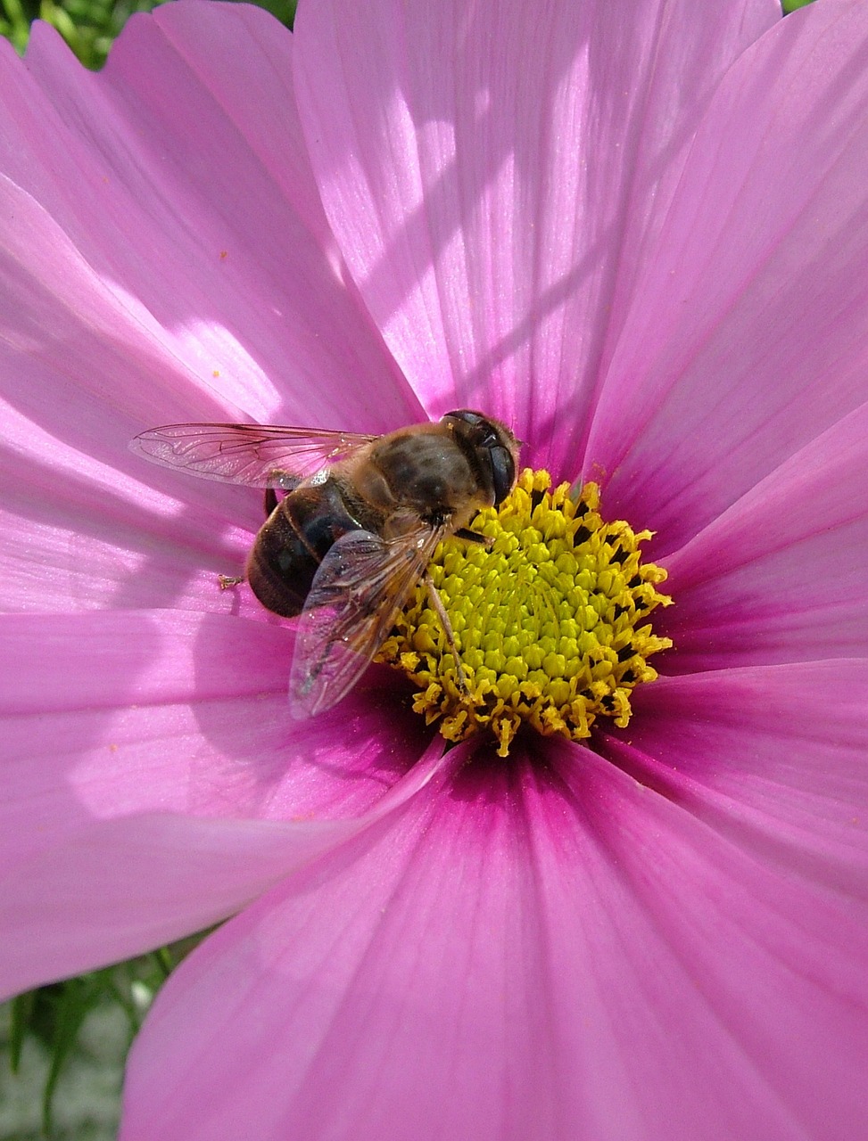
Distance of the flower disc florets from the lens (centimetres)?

8.4

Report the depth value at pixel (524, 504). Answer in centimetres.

8.8

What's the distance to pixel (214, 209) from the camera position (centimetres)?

9.0

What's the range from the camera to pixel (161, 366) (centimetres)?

8.3

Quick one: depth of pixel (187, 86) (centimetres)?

9.1

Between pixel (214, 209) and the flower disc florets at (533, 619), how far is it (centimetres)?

2.6

